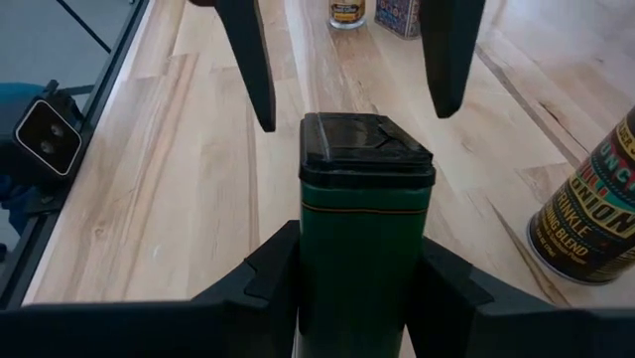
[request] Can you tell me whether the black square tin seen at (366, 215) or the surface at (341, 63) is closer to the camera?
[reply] The black square tin seen at (366, 215).
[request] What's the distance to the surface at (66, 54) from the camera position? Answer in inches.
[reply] 71.6 in.
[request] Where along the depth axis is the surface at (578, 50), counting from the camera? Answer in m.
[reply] 0.310 m.
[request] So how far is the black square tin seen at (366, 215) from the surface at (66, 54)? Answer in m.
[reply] 2.385 m.
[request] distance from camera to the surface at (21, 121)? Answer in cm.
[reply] 20.8 cm.
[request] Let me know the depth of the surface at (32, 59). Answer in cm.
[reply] 179.6 cm.
